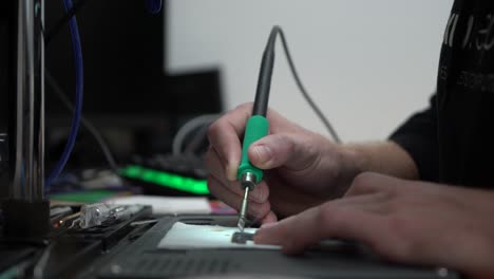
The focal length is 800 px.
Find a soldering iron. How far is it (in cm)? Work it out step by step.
Position in the image: (262, 123)
Opposite edges: (239, 228), (281, 30)
Size in the image = √((281 − 239)² + (228 − 30)²) = 202 px
Real size ≈ 18.5 cm
Distance from the camera = focal length × real size ÷ size in the image = 800 × 18.5 ÷ 202 = 73.3 cm
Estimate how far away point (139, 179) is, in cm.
98.5
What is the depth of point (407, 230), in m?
0.524
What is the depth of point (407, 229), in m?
0.525
